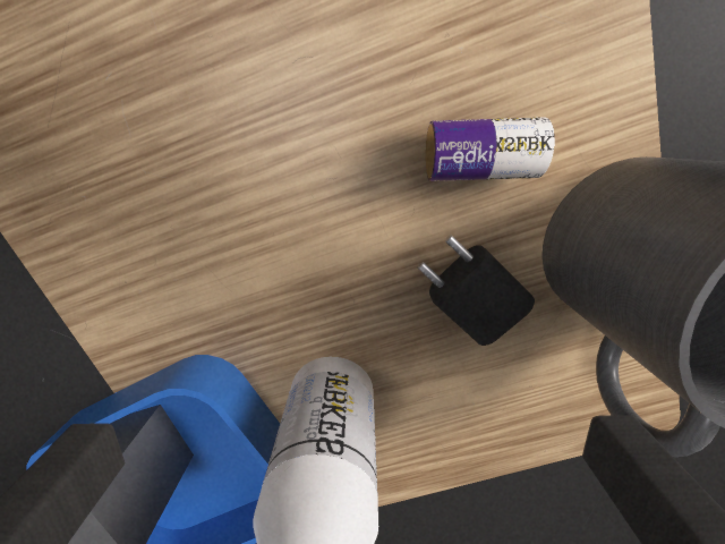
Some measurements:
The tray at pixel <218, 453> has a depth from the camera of 24.0cm.
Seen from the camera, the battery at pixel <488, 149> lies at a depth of 15.4cm.
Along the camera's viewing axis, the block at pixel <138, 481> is 19.5cm out.
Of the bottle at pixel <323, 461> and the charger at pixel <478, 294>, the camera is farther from the charger.
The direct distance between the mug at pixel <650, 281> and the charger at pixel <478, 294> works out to 6.7cm.
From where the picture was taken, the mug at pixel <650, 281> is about 12.2cm away.
